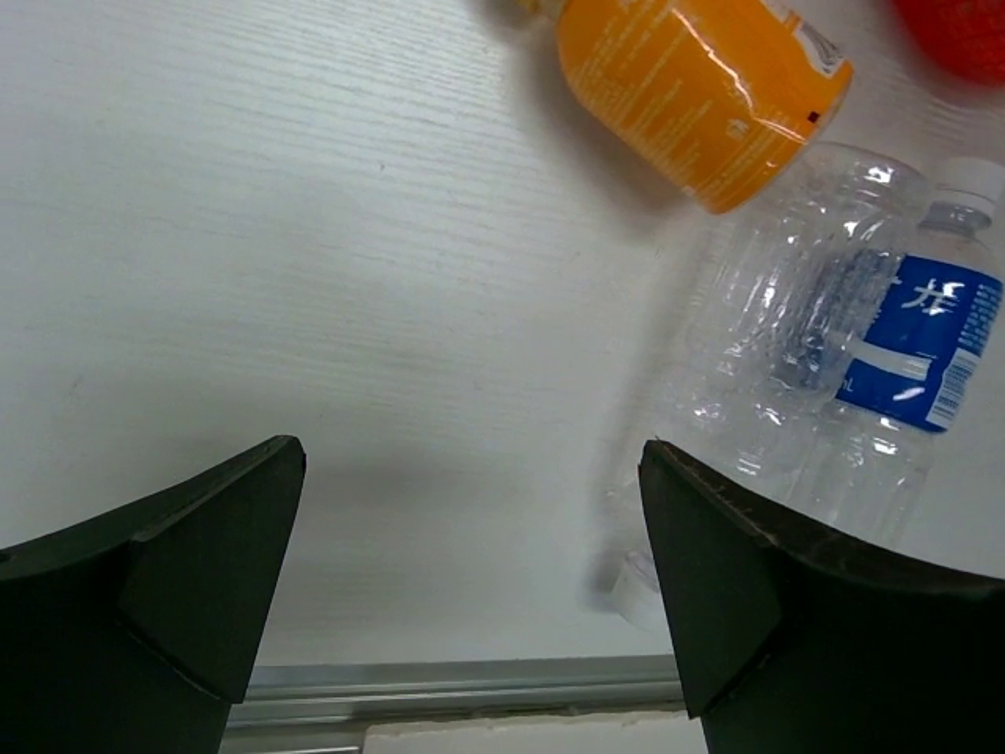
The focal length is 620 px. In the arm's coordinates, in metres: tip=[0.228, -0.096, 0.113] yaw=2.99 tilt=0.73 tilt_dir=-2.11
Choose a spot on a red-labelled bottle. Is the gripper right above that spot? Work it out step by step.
Red-labelled bottle: pixel (961, 32)
Going straight down, the gripper lands at: (395, 371)
Error right in the picture: about 0.244 m
Error up in the picture: about 0.140 m
Picture right, in the arm's axes = (cos(yaw), sin(yaw)) = (cos(2.99), sin(2.99)) = (-0.989, 0.151)
Picture up, in the arm's axes = (-sin(yaw), cos(yaw)) = (-0.151, -0.989)
Move = error right * picture right + error up * picture up = 0.244 * (-0.989, 0.151) + 0.140 * (-0.151, -0.989) = (-0.262, -0.102) m
Goal = tip + move = (0.228, -0.096) + (-0.262, -0.102) = (-0.034, -0.198) m
Length of the move = sqrt((-0.262)^2 + (-0.102)^2) = 0.281 m
Lined up (within 0.02 m)? 0.281 >= 0.02, so no
